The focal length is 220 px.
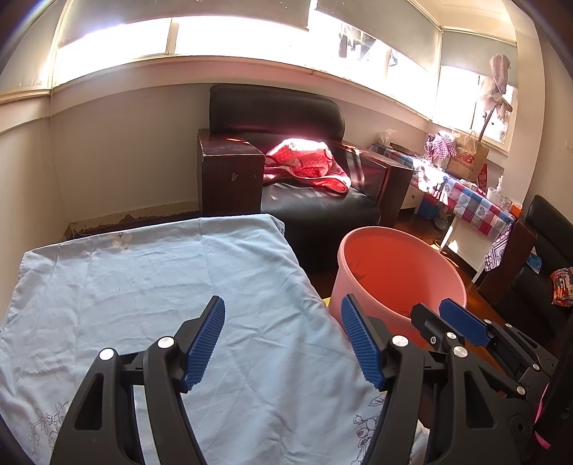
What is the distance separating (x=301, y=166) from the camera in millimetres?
953

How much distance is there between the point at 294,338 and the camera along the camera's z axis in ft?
0.727

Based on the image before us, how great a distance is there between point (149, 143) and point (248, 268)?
1.124m

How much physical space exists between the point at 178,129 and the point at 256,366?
123.3 cm

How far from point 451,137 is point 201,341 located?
6.426ft

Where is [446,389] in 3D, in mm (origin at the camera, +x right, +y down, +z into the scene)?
(66, 60, 56)

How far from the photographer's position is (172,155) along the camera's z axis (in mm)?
1081

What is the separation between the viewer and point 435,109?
1590mm

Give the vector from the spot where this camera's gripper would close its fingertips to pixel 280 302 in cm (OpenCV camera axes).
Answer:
(-0.5, 3.9, 13.4)

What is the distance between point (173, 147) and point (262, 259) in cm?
110.1

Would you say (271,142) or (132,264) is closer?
(132,264)

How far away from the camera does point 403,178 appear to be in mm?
854

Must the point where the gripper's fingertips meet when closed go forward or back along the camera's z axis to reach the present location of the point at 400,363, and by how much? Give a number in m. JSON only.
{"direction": "back", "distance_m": 0.067}

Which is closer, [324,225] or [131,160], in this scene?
[324,225]

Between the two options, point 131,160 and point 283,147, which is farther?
point 131,160

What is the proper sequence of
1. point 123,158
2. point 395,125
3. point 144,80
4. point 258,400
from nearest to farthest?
1. point 258,400
2. point 144,80
3. point 123,158
4. point 395,125

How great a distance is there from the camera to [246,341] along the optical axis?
214 mm

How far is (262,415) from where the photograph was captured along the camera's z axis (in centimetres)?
14.8

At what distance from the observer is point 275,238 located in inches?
14.40

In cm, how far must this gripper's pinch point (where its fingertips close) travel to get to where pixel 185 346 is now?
6.9

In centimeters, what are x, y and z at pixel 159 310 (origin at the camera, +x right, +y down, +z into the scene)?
(-14.9, 8.1, 22.5)

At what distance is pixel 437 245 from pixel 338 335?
5.288 ft

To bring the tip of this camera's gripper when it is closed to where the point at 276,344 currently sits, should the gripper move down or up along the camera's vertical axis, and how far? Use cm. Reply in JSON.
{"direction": "down", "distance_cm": 7.2}

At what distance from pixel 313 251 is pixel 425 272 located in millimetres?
537

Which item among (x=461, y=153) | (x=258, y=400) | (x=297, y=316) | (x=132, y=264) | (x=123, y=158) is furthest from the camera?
(x=461, y=153)

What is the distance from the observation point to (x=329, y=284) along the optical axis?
94.2 cm

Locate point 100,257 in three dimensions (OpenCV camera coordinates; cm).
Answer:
(-29.6, 2.4, 26.4)
